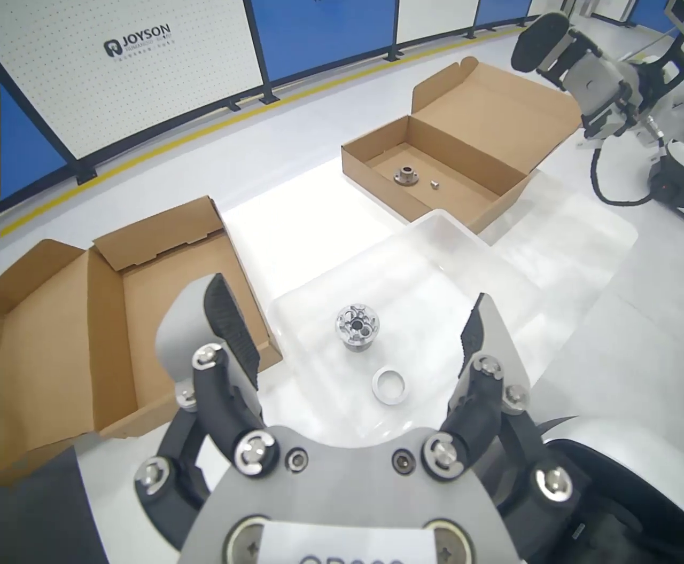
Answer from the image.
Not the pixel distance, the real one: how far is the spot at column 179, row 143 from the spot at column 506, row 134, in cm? 196.7 cm.
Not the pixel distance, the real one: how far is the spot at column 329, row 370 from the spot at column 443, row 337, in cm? 17.4 cm.
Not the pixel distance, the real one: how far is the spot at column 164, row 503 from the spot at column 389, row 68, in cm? 275.7 cm.
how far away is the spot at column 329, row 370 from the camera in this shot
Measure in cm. 35.9 cm.
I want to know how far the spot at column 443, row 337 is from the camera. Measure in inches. 14.8 in.
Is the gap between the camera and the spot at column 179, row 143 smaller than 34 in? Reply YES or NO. NO.
